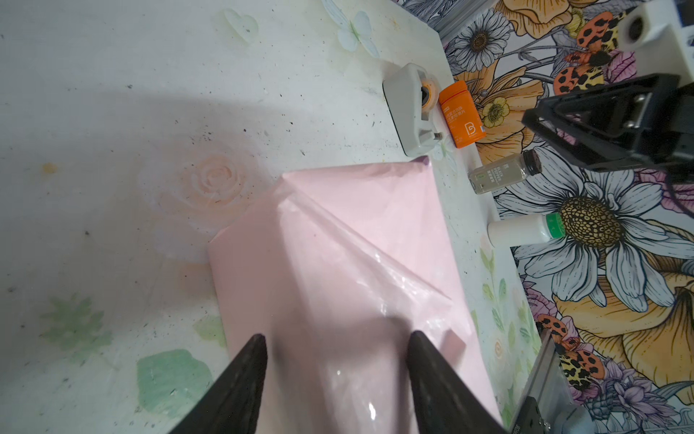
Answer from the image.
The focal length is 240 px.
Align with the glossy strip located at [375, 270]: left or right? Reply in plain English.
To bring the tool in line with the glossy strip located at [375, 270], nudge it right.
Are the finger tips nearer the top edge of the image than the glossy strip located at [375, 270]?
No.
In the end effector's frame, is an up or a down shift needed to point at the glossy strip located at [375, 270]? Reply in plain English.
In the tool frame, the vertical direction toward the glossy strip located at [375, 270] is up.
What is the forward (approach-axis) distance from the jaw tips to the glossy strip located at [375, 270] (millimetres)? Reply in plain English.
Ignoring sideways offset, the glossy strip located at [375, 270] is ahead of the fingertips along the gripper's axis by 8 mm.
